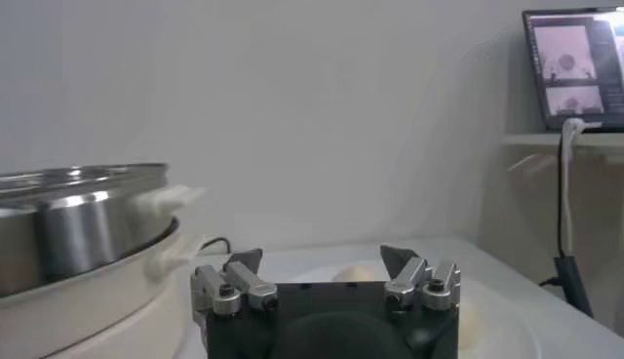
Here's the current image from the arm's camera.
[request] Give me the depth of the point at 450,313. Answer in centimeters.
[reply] 14.4 cm.
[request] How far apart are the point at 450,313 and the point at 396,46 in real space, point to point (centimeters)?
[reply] Roughly 65.6 cm in a straight line.
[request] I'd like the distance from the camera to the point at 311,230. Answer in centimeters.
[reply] 71.0 cm or so.
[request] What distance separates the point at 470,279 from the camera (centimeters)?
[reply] Estimated at 53.5 cm.
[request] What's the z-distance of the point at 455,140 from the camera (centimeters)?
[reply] It's about 73.3 cm away.
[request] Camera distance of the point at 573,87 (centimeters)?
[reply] 67.9 cm or so.
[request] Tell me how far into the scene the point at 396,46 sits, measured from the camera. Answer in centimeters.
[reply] 68.4 cm.
